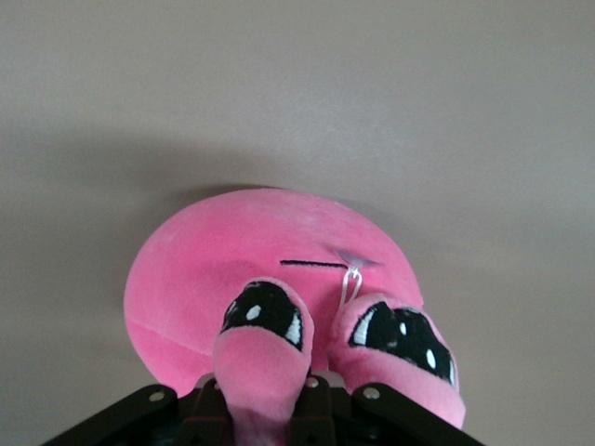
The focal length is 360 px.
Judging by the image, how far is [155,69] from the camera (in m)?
0.251

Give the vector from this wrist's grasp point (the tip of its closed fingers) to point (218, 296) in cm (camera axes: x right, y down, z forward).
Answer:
(-3.4, -2.0, 3.4)

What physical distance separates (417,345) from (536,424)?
319 mm

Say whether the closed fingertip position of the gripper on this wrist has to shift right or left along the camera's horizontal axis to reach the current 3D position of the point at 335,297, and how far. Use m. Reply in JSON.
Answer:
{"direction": "right", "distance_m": 0.030}

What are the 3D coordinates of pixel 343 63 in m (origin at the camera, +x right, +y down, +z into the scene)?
(0.032, -0.118, 0.263)

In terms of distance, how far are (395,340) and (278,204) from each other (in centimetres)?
11.1

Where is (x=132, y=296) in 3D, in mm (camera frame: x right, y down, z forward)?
(-101, 44, 217)

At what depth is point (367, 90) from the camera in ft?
0.883

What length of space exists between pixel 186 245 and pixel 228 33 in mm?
153

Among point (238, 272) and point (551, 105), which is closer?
point (238, 272)

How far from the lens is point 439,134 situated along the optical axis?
0.282 m

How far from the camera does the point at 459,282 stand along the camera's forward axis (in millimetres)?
312

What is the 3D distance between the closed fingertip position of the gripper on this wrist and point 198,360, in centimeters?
6.1

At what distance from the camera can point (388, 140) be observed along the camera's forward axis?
0.279 m

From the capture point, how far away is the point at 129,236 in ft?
0.897

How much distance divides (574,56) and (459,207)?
5.72 inches

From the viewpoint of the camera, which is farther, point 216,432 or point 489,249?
point 489,249

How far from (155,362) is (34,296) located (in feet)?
0.450

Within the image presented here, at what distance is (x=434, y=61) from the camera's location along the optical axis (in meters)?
0.270

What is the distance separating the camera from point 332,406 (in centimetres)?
10.9

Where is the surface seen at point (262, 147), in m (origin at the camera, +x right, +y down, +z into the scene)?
(-0.028, -0.058, 0.270)

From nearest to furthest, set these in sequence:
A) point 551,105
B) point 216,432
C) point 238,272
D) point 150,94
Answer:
point 216,432, point 238,272, point 150,94, point 551,105

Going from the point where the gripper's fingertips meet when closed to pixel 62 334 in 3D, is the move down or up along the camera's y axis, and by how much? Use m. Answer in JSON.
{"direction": "down", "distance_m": 0.028}

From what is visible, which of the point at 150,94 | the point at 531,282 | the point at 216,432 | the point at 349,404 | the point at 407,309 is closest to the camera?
the point at 216,432

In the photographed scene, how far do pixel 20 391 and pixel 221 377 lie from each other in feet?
0.928

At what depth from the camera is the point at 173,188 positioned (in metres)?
0.269

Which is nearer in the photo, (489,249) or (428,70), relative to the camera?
(428,70)
